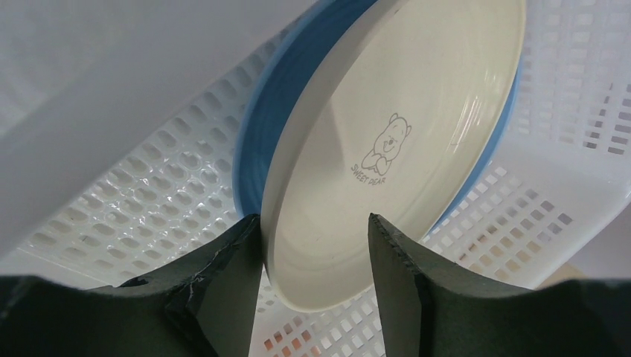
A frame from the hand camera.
Question: Which is closer to where the photo was taken from, pixel (x=46, y=83) or the basket @ (x=149, y=216)? Tell me briefly.
Answer: Pixel (x=46, y=83), I think.

Question: Is it the case that pixel (x=10, y=190) is closer to the camera than pixel (x=594, y=175)? Write 1 for yes and 0 for no.
Answer: 1

Question: How far away from the viewer does pixel (x=557, y=247) sit? Tell me briefly.
Answer: Estimated at 23.3 cm.

Question: From where this photo was taken, how far away is pixel (x=142, y=171)? Answer in a sentence.
Answer: Its depth is about 16.0 cm.

